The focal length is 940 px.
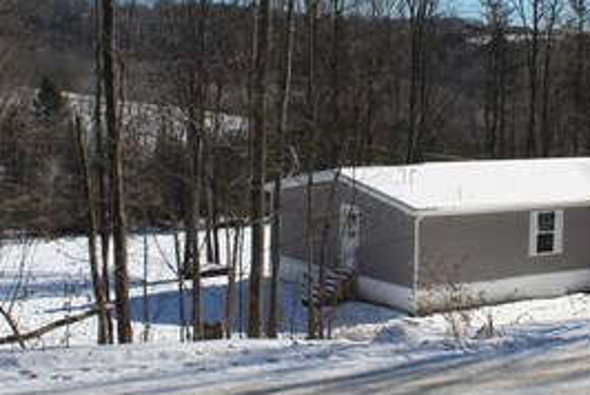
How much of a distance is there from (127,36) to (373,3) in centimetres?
1908

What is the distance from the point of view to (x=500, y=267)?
22365 millimetres

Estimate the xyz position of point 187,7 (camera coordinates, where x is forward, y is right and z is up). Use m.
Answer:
(15.29, -1.70, 3.04)

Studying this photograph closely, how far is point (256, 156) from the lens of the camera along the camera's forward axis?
11.5 metres

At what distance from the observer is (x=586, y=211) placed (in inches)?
925

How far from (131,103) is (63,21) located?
5815 millimetres

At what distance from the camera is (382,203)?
21.9 m

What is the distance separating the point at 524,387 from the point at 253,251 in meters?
5.80

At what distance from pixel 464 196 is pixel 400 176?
7.33ft

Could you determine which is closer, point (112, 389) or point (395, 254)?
point (112, 389)

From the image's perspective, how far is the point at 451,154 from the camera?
39.7m

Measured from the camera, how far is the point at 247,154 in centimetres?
1203

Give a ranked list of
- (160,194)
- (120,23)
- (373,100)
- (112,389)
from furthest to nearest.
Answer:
(373,100), (160,194), (120,23), (112,389)

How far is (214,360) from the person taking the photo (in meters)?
7.04

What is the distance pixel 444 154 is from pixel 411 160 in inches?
189

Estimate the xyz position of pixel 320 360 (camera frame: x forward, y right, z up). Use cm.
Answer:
(716, 20, -122)

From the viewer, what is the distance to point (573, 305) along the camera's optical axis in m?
21.6

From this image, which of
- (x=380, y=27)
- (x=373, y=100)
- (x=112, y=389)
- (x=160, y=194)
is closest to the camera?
(x=112, y=389)

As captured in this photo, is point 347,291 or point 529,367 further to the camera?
point 347,291

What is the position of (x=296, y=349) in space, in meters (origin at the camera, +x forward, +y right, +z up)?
(7.46, 0.02, -1.18)

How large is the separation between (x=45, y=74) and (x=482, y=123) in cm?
2204

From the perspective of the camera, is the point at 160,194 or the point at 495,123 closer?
the point at 160,194

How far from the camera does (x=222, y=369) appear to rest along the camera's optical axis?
683 centimetres
